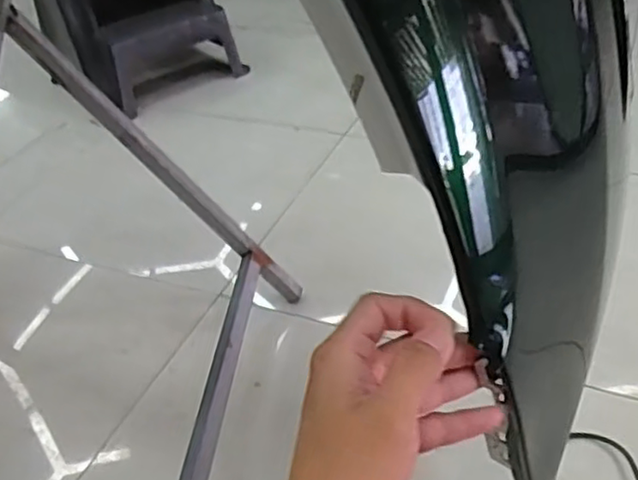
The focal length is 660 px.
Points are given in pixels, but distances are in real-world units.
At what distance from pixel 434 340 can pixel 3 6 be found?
2.614 feet

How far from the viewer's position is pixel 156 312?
111.9cm

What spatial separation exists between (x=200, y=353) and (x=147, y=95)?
100.5cm

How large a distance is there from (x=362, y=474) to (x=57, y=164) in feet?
5.16

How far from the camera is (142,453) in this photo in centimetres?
99.0

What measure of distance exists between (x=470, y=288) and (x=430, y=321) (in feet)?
0.08

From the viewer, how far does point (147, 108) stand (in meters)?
1.79

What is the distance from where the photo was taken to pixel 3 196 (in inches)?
60.49

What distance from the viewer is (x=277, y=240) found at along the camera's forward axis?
126.0cm

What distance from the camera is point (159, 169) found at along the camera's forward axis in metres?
1.01

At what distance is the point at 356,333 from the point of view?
0.970ft

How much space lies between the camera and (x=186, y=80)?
6.355 feet

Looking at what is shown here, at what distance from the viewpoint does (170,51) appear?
1.81 m

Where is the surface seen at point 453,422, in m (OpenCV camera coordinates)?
(0.068, 0.092, 0.327)

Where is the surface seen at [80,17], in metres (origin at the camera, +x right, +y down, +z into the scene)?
(-0.619, -0.574, 1.729)

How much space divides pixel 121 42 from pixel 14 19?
0.80 meters

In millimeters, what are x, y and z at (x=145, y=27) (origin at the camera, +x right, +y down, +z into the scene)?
(-442, -537, 1696)

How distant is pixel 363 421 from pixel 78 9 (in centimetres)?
175.5
